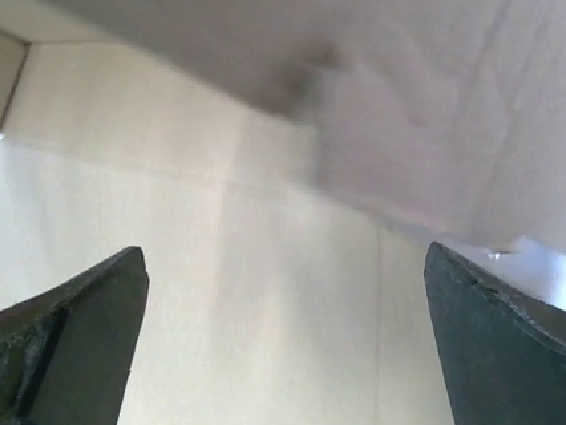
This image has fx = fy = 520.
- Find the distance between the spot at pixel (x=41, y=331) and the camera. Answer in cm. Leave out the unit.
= 8.9
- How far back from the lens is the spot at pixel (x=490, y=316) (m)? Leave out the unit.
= 0.102
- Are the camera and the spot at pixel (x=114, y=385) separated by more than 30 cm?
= no
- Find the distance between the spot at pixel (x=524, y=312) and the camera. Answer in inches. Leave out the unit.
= 3.8
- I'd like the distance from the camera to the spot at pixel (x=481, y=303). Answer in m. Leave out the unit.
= 0.107
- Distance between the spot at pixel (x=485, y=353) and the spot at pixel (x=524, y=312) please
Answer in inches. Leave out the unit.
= 0.5
